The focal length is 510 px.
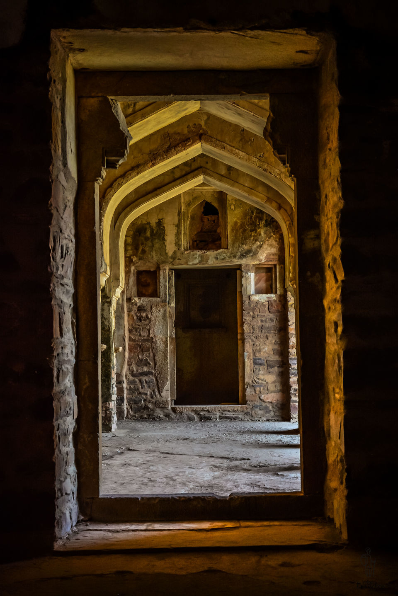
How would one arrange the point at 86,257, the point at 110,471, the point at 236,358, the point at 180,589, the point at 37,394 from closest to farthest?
1. the point at 180,589
2. the point at 37,394
3. the point at 86,257
4. the point at 110,471
5. the point at 236,358

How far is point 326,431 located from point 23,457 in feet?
5.63

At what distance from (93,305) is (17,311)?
0.58 metres

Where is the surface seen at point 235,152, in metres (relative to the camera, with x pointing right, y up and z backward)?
(0.48, 1.95, -6.77)

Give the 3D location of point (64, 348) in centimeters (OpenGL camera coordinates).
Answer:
(-76, -28, -284)

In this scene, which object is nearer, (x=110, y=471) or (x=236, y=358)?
(x=110, y=471)

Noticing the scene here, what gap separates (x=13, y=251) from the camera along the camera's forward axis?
2650mm

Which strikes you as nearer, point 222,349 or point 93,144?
point 93,144

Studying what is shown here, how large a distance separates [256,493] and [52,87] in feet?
8.58

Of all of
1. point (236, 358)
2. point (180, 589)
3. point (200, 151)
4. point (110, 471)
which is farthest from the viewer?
point (236, 358)

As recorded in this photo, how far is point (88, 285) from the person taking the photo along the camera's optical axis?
123 inches

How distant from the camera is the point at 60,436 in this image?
8.97ft

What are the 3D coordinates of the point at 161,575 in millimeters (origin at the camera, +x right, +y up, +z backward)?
(-171, -1277, -2330)

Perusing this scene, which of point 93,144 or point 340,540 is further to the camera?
point 93,144

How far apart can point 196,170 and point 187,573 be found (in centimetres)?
638

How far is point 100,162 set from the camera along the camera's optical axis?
3193mm

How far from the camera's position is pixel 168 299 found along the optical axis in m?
9.18

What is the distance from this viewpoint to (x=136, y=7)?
266cm

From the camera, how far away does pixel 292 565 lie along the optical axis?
7.96ft

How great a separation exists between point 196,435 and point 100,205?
11.5 feet

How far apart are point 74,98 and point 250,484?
330 cm

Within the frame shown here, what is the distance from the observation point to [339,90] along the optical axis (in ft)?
8.98

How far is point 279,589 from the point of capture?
2178mm
